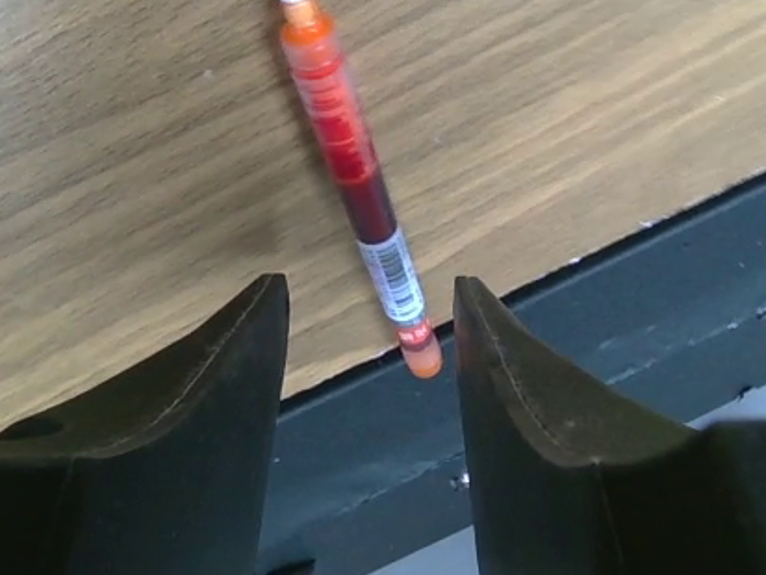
**Question:** Would the hand remain short of the red pen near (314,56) following a 3.2 cm forward move along its axis? True or false?
**Answer:** false

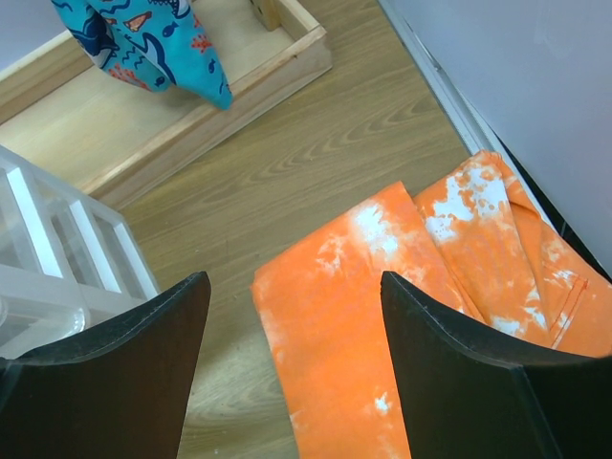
**Question:** Would the hand remain short of the orange cloth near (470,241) following a 7 cm forward move along its axis? True or false?
**Answer:** true

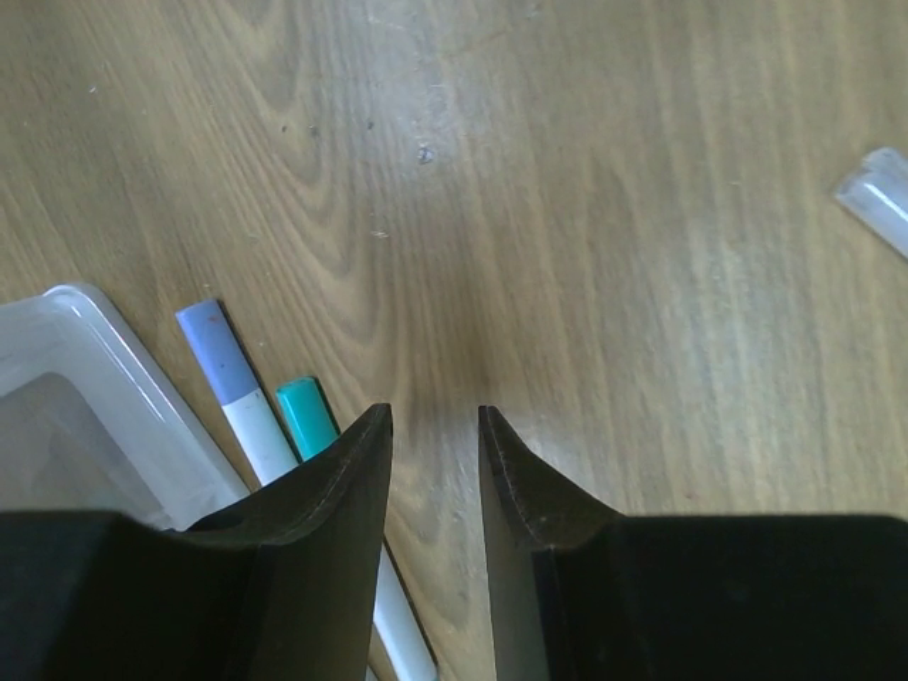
**Question:** Would the hand remain short of the blue cap near (206,329) following a 4.9 cm forward move along its axis? True or false?
**Answer:** false

